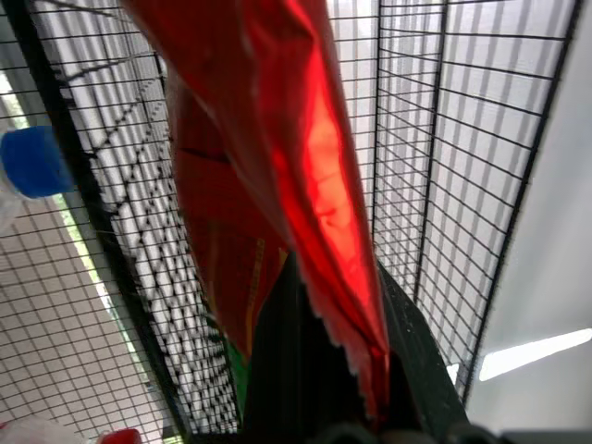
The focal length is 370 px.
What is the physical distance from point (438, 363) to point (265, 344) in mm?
33

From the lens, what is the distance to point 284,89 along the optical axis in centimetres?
6.1

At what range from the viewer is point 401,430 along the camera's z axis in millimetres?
61

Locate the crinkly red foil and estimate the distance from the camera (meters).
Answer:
[277, 158], 0.064 meters

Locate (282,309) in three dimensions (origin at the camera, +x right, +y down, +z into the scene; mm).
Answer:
(-3, 17, 72)

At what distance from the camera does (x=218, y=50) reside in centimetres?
6.3

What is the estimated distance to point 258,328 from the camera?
73mm

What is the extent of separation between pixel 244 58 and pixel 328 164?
2.3 cm

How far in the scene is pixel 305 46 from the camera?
0.198 ft

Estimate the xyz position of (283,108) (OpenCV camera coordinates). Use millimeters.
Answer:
(-2, -19, 62)

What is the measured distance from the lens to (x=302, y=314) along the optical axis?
7.1 cm

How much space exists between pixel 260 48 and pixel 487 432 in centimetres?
6.8

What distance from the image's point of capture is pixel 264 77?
60 millimetres

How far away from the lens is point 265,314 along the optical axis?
0.245ft
